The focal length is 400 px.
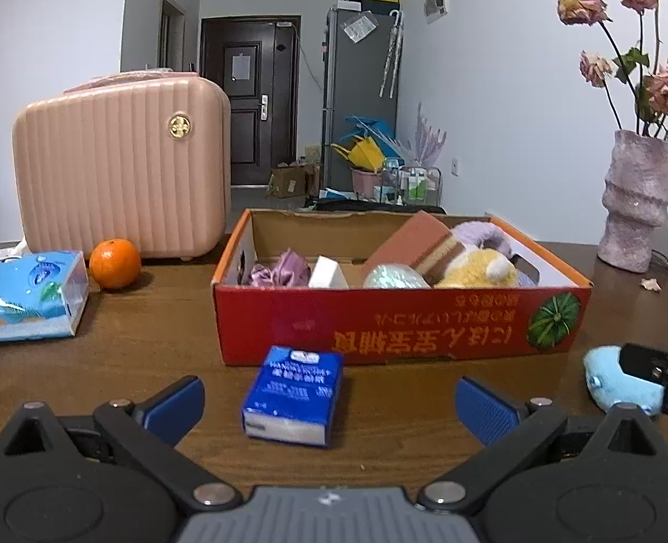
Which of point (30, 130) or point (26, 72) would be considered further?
point (26, 72)

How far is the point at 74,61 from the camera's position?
1.989 m

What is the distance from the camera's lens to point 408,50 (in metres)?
2.492

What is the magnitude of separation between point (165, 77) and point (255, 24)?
4454mm

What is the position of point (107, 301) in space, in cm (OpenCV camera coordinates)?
(-25.0, 3.2, 38.5)

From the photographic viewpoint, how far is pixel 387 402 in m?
0.270

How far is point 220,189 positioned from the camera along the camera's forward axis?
473mm

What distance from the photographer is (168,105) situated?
40.3 cm

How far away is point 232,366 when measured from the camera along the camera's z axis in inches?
11.77

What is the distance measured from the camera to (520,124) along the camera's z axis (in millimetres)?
1251

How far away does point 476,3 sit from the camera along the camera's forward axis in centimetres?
142.3

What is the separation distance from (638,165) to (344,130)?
8.369 feet

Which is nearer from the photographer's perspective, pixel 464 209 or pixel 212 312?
pixel 212 312

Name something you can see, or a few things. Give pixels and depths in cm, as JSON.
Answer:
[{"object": "purple scrunchie", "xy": [279, 270], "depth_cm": 34.8}, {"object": "brown sponge", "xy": [413, 245], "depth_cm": 38.3}, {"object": "light blue plush", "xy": [619, 386], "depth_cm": 22.8}, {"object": "blue tissue pack", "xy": [292, 394], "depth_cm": 23.6}, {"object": "red cardboard box", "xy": [386, 333], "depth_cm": 29.6}, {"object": "pink suitcase", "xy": [122, 166], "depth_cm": 42.0}]

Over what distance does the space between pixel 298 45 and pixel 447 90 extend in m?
2.948

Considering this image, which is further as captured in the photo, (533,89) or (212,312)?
(533,89)

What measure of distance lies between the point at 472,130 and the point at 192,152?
1.539m

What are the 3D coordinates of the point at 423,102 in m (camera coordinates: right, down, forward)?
(0.557, -1.054, 2.257)
